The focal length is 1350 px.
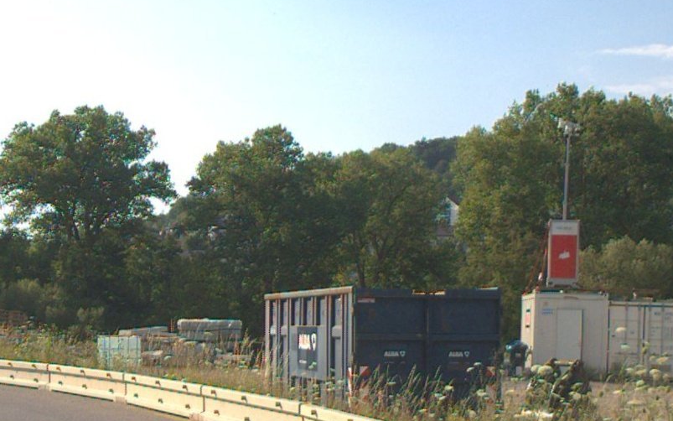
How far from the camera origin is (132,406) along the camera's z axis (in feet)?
73.3

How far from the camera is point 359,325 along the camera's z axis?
71.3 ft

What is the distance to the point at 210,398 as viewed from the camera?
64.1ft

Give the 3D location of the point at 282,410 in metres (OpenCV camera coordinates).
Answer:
(-0.68, 2.37, 16.77)

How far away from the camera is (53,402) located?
2345 centimetres

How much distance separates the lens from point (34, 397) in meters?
24.5

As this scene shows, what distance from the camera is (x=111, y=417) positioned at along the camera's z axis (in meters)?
19.9

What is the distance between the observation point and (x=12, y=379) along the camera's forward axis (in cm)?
2835

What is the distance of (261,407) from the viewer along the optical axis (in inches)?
689

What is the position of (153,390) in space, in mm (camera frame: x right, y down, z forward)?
(-3013, 2827, 22068)

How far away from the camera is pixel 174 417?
2006 cm

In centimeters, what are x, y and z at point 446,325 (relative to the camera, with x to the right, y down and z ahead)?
(177, 179, 2214)
